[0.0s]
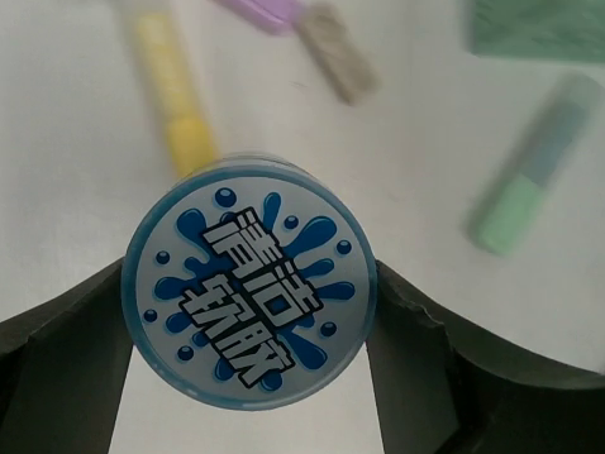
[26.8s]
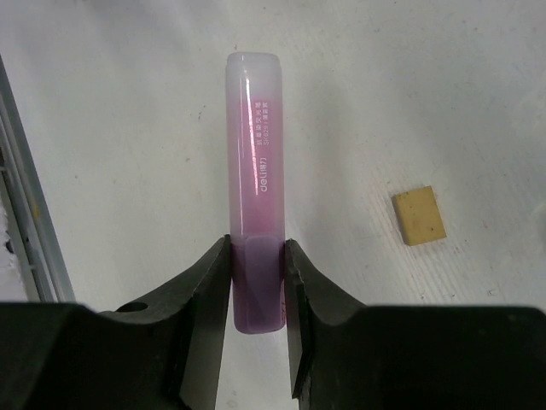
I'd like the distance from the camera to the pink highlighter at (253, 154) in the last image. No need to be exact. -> It's roughly 13 cm from the lens.
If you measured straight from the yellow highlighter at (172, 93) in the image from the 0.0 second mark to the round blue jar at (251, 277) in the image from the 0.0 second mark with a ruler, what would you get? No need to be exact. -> Around 17 cm, point to point.
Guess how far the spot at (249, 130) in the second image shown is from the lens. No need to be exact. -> 13 cm, roughly.
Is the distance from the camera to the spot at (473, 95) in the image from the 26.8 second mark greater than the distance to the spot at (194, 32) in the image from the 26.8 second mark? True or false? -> false
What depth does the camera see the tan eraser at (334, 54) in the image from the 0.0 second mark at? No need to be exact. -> I'd estimate 27 cm.
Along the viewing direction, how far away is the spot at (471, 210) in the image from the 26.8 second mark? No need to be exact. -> The depth is 20 cm.
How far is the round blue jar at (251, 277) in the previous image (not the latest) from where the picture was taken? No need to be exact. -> Estimated at 12 cm.
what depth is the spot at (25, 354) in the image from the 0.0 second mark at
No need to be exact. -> It's about 8 cm away.
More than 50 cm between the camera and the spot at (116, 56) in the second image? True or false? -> false
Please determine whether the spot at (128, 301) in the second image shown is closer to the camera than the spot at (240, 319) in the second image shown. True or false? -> false
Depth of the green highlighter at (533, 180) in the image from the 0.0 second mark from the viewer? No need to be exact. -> Its depth is about 30 cm.
